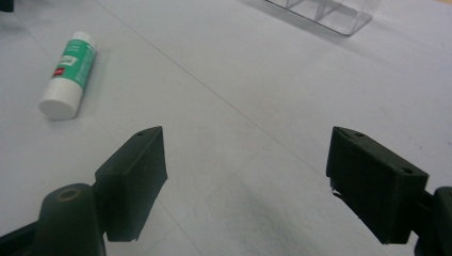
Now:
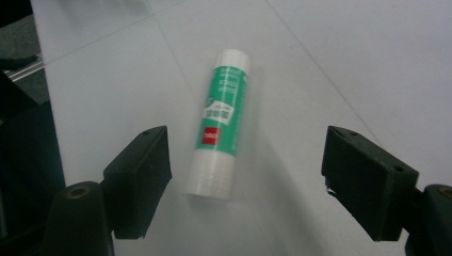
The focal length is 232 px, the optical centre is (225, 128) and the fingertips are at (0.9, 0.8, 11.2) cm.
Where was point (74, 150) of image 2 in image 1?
out of view
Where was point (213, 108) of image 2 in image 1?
[62, 59]
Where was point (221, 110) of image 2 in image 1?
[66, 59]
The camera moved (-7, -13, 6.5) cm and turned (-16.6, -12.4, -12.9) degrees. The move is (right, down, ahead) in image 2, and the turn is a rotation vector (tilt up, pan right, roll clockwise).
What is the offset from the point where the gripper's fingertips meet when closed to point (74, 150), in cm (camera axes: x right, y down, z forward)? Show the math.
Same point in image 1: out of view, so can't triangulate
Depth by eye ≈ 17.0 cm
Right of the camera = (x - centre x) * depth / focal length = (74 - 225) * 17.0 / 232 = -11.1 cm
Down from the camera = (y - centre y) * depth / focal length = (150 - 128) * 17.0 / 232 = 1.6 cm
Offset = (right, down, depth) - fingertips = (-11.1, 1.6, 17.0) - (0.9, 0.8, 11.2) = (-12.0, 0.8, 5.8) cm
If I closed now, would that point be between the fingertips? no
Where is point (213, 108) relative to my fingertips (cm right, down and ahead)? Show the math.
Same point in image 1: (62, 59)
Lens distortion: small
With the camera's turn undone = (62, 59) rotated by (16.6, 12.4, 12.9) degrees = (136, -42)
Parallax in y = -42 - 108 = -150 px
Pixels from centre = -42 - 128 = -170 px
Depth = (focal length * move down - pixels from centre * move ahead) / parallax = (232 * (-13) - (-170) * 6.5) / (-150) = (-3016 - (-1105)) / (-150) = -1911 / (-150) = 12.7 cm
Right of the camera = (x - centre x) * depth / focal length = (213 - 225) * 12.7 / 232 = -0.7 cm
Down from the camera = (y - centre y) * depth / focal length = (108 - 128) * 12.7 / 232 = -1.1 cm
Offset = (right, down, depth) - fingertips = (-0.7, -1.1, 12.7) - (0.9, 0.8, 11.2) = (-1.6, -1.9, 1.5) cm
If I closed now, would that point be between the fingertips? no
